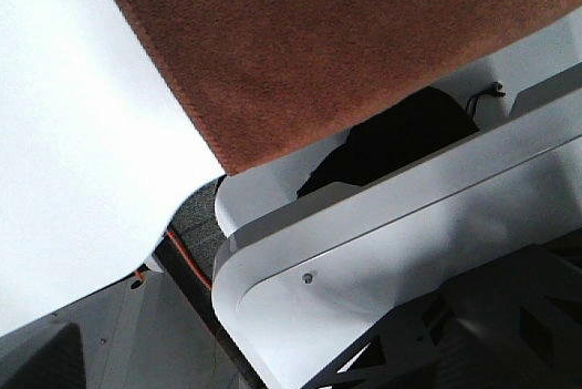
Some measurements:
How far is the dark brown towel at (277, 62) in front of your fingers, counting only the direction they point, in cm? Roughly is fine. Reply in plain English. Looking down the gripper's axis, the fingertips are behind the dark brown towel at (277, 62) by 12 centimetres.
